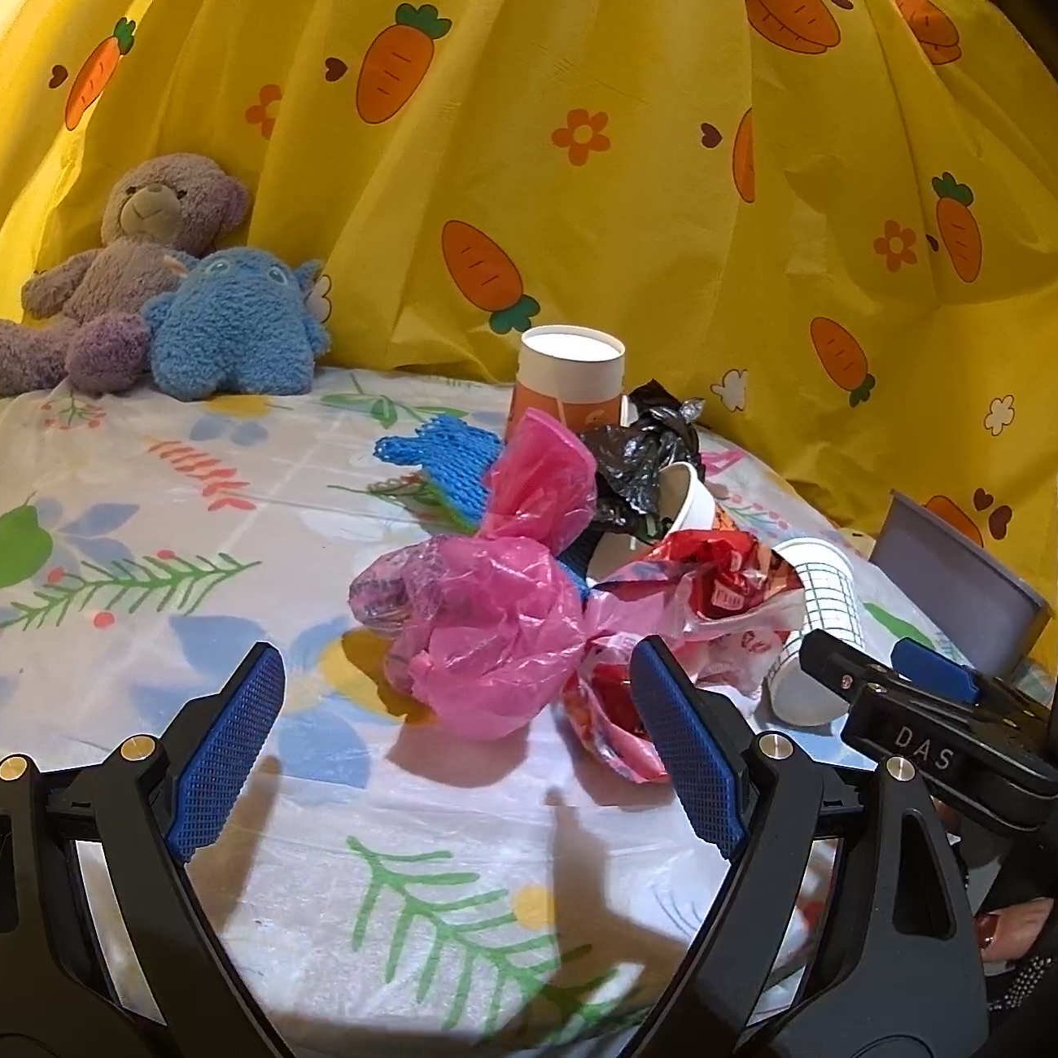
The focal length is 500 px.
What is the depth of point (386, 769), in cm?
14.2
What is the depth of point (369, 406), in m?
0.452
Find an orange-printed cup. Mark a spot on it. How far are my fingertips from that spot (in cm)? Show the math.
Where the fingertips would meet: at (455, 648), depth ≈ 13.1 cm
Orange-printed cup: at (569, 369), depth ≈ 22.0 cm
Ahead = object depth − fingertip depth = 22.0 − 13.1 = 8.9 cm
Right of the fingertips ≈ 5.3 cm
Down from the fingertips ≈ -10.4 cm
Straight-line distance = √(ahead² + right² + down²) = √(8.9² + 5.3² + (-10.4)²) = 14.7 cm
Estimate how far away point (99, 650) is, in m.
0.149
